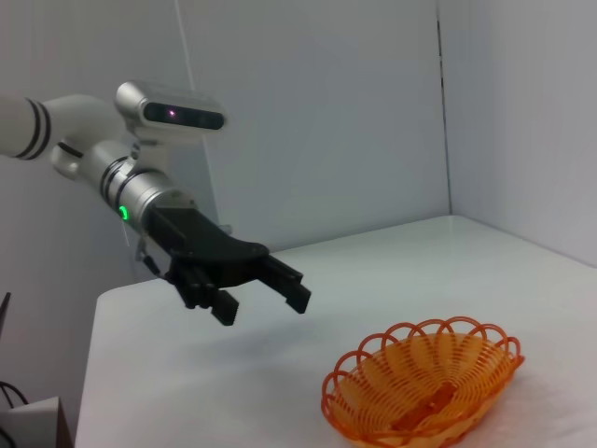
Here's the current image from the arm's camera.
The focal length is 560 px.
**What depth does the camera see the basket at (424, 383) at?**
Maybe 482 mm.

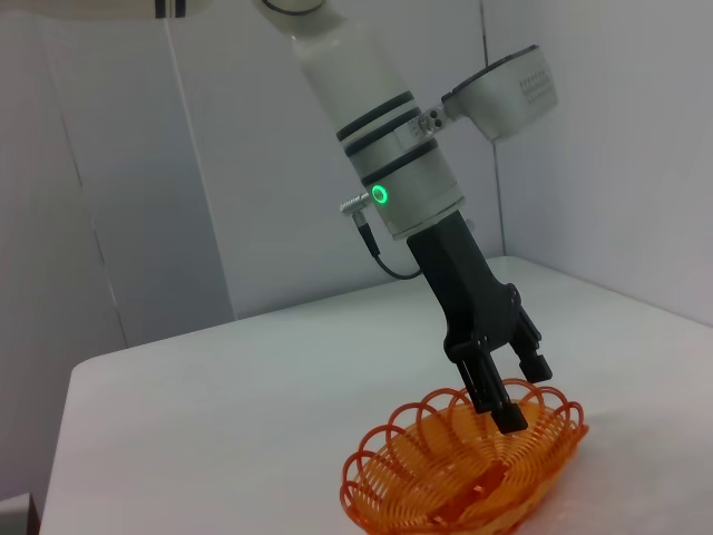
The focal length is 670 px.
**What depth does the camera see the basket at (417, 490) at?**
Maybe 445 mm.

